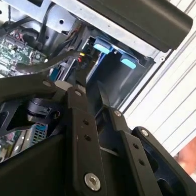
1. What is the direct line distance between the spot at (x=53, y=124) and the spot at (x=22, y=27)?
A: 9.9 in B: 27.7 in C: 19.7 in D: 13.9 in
A: 9.9 in
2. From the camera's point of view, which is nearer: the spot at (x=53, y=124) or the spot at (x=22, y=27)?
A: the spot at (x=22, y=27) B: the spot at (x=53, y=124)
B: the spot at (x=53, y=124)
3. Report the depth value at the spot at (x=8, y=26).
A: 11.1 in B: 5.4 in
A: 11.1 in
